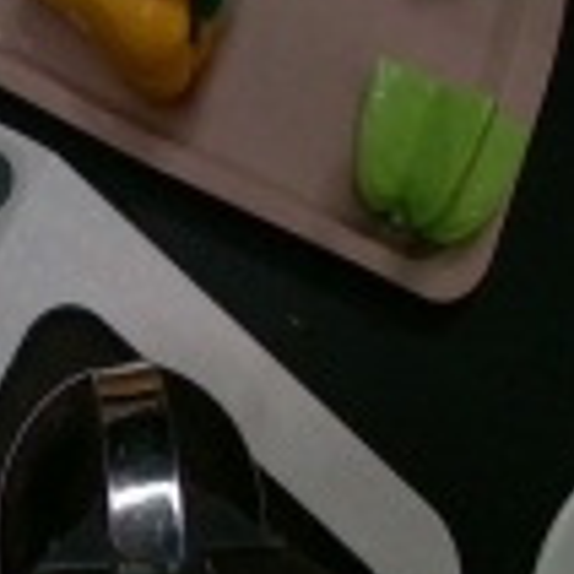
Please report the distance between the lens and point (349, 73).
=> approx. 282 millimetres
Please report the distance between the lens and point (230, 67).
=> approx. 272 millimetres
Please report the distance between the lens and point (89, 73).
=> approx. 253 millimetres
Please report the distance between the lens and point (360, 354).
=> approx. 277 millimetres
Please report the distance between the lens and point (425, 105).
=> approx. 253 millimetres
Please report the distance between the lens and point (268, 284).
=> approx. 272 millimetres
